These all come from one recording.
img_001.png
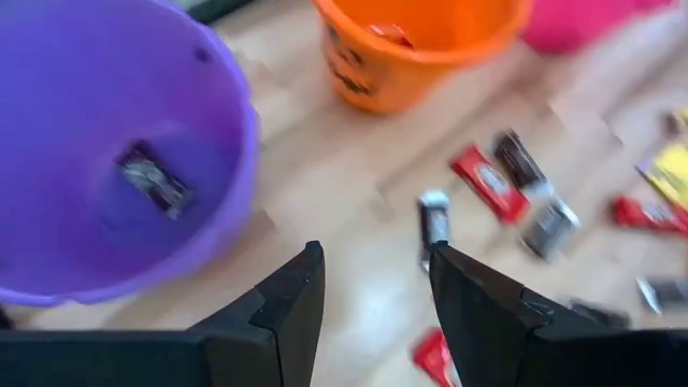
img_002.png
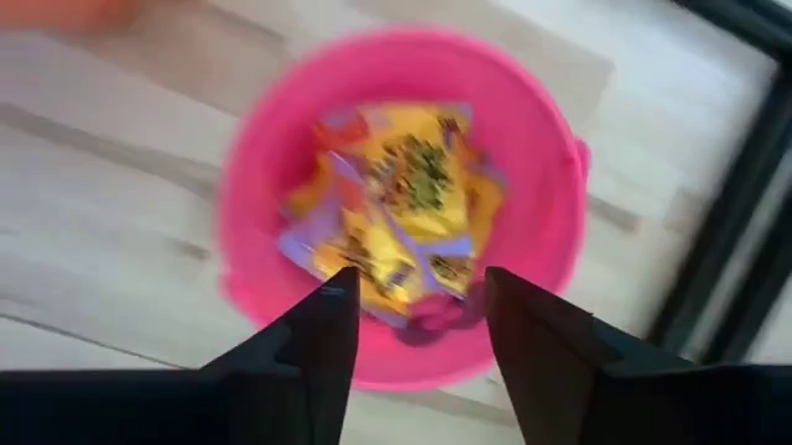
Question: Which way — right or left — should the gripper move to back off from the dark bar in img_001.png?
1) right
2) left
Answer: 1) right

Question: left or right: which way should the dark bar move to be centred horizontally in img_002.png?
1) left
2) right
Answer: 1) left

